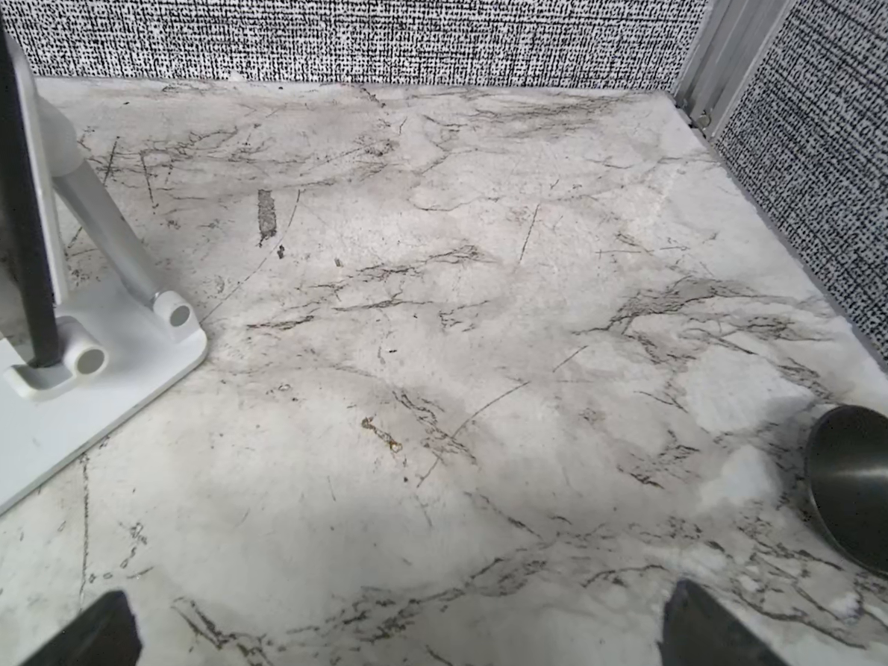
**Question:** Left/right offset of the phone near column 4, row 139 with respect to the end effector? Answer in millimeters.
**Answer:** The left/right gap between the gripper fingers and the phone near column 4, row 139 measures 87 millimetres to the left.

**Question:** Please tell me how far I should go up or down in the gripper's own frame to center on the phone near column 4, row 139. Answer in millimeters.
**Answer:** Looking through the wrist camera, the vertical separation between the gripper's forward line and the phone near column 4, row 139 is 73 millimetres up.

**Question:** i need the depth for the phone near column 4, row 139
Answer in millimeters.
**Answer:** The distance from the camera to the phone near column 4, row 139 is 118 millimetres.

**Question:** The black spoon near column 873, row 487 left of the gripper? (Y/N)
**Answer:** N

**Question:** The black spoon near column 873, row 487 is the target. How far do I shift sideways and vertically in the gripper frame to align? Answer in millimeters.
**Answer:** In the gripper's frame, pointing the fingers straight at the black spoon near column 873, row 487 calls for a shift of 175 millimetres to the right and 36 millimetres down.

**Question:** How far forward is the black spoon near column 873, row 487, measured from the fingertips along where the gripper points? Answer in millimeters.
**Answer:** The gripper's remaining advance to be level with the black spoon near column 873, row 487 is 71 millimetres.

